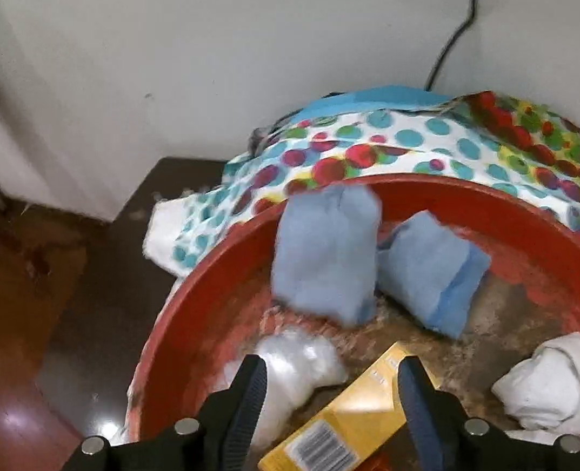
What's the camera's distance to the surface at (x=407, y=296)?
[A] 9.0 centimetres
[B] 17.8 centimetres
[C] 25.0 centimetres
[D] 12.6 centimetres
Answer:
[B]
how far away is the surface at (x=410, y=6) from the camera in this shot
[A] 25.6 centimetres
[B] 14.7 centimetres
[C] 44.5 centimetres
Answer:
[A]
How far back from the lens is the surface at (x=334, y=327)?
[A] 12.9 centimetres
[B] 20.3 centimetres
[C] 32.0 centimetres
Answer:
[B]
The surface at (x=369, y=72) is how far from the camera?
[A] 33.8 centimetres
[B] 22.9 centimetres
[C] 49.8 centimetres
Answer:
[A]
